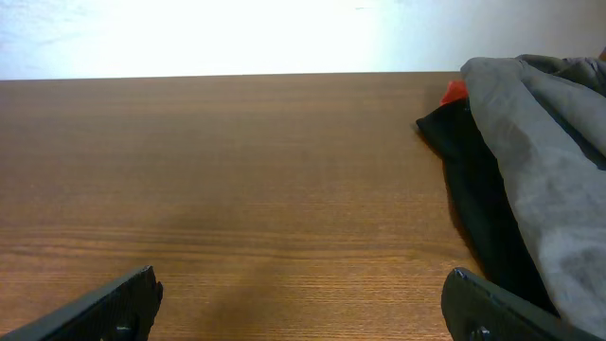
**whats the distance gripper tips -> the grey garment at pixel (540, 124)
[centimetres] Leave out the unit.**
31

